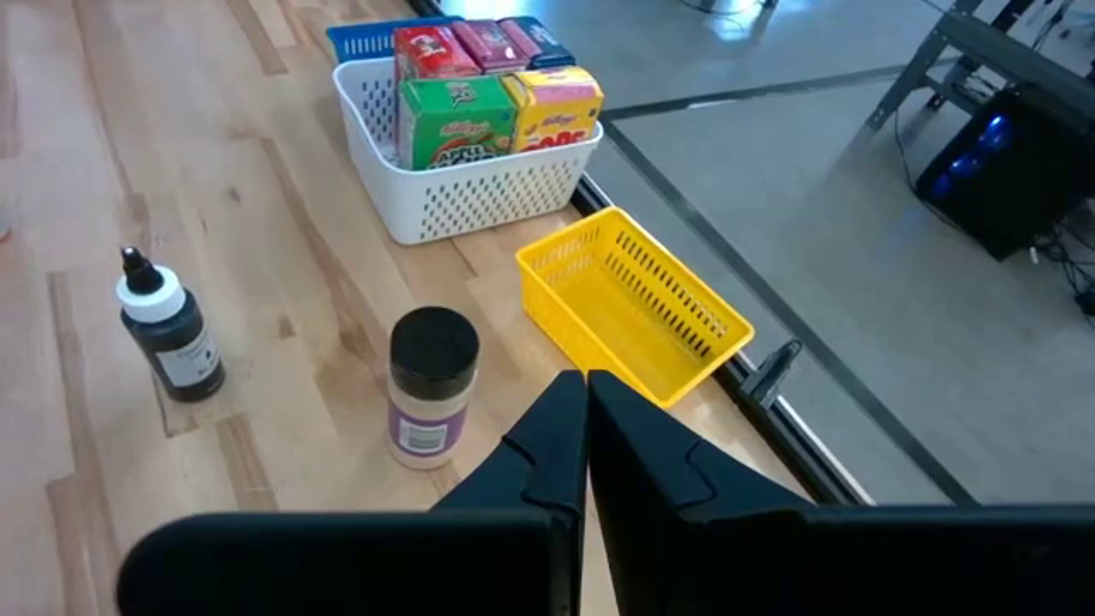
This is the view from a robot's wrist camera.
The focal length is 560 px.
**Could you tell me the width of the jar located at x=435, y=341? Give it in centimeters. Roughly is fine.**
4 cm

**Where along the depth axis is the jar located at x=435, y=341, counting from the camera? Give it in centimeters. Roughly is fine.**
28 cm

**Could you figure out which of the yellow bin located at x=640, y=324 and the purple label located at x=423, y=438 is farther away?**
the yellow bin

